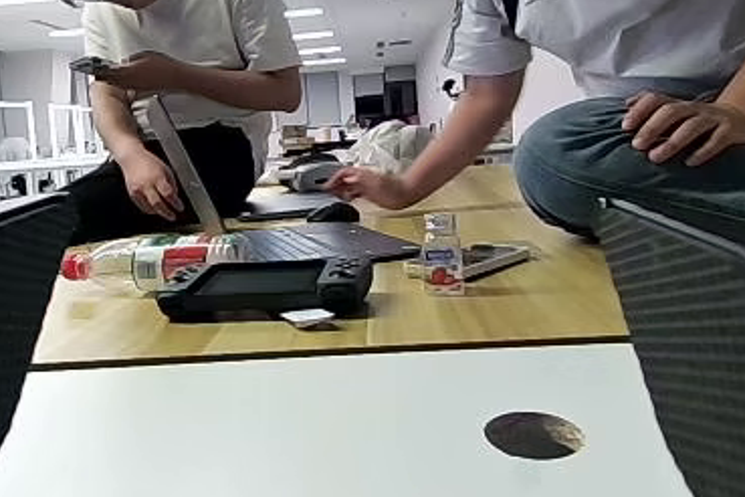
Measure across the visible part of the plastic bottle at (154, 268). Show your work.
True span ≈ 6.5 cm
Edges: (154, 235), (154, 291)
Span in the image = 291 − 235 = 56 px
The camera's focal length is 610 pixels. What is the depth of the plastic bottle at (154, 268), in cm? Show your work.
Distance from the camera = focal length × true span ÷ span in the image = 610 × 6.5 ÷ 56 = 70.8 cm
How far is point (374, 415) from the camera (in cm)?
36.4
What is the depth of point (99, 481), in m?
0.318
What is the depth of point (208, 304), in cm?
57.8
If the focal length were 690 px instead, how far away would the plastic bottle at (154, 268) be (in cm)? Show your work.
Distance from the camera = focal length × true span ÷ span in the image = 690 × 6.5 ÷ 56 = 80.1 cm
